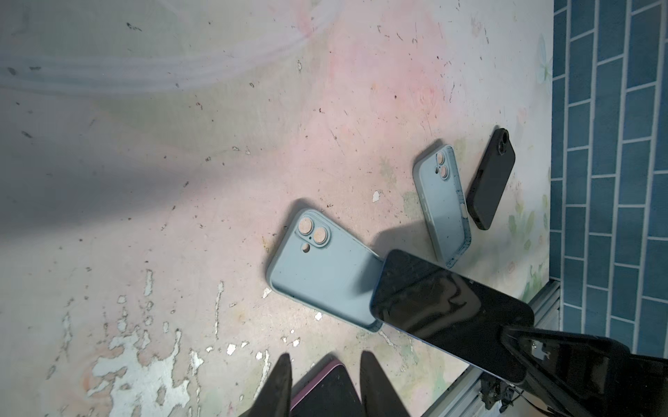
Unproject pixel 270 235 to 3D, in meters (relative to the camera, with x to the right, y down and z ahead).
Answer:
(-0.046, 0.006, 0.197)

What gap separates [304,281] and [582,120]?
0.728 m

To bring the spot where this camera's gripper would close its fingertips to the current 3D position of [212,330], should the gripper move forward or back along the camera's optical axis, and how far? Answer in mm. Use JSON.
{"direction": "forward", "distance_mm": 85}

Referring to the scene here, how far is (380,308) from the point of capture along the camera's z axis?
243 millimetres

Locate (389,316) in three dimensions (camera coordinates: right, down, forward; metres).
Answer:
(0.066, 0.085, 0.240)

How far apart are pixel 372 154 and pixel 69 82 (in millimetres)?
227

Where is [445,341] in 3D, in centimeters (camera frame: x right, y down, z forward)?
(11.7, 10.2, 22.6)

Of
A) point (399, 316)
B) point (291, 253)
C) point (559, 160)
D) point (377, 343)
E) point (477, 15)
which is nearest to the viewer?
point (291, 253)

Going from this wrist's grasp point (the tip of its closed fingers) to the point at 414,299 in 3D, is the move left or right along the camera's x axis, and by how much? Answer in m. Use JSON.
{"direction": "right", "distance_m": 0.094}

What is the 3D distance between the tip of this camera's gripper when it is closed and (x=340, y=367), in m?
0.160

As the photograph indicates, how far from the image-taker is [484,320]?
0.748ft

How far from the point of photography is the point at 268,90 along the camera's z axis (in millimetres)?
187

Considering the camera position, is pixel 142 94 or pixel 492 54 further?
pixel 492 54

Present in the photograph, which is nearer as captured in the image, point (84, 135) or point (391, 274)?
point (84, 135)

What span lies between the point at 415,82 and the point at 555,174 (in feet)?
1.848

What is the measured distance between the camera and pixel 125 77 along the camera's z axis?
142 mm

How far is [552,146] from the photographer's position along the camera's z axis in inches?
22.77

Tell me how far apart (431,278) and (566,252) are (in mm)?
622

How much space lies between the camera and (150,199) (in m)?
0.153

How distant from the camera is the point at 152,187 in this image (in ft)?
0.502

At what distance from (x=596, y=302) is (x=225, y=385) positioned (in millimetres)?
846

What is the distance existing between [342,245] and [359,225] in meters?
0.030

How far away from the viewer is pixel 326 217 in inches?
8.76

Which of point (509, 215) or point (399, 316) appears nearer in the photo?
point (399, 316)

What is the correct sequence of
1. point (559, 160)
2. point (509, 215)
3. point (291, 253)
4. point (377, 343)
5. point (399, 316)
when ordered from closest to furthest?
point (291, 253)
point (399, 316)
point (377, 343)
point (509, 215)
point (559, 160)

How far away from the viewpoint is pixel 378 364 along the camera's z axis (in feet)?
0.279

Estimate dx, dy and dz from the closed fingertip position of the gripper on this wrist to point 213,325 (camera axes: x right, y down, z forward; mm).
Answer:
(-84, 18, 85)
